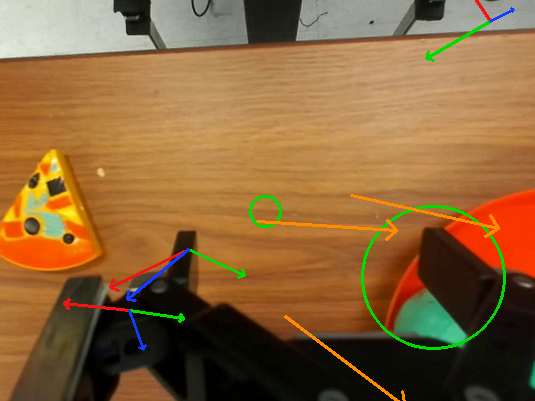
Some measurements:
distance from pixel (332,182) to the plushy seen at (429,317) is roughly 93mm
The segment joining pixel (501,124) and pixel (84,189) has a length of 257mm.
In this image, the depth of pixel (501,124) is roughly 254mm.
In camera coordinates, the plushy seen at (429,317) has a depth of 235mm.
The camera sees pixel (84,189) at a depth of 250mm.
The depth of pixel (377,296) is 251mm.
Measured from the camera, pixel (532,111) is 254mm away.
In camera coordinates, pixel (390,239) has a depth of 252mm.
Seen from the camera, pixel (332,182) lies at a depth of 253mm.
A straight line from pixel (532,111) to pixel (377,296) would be 143mm long.
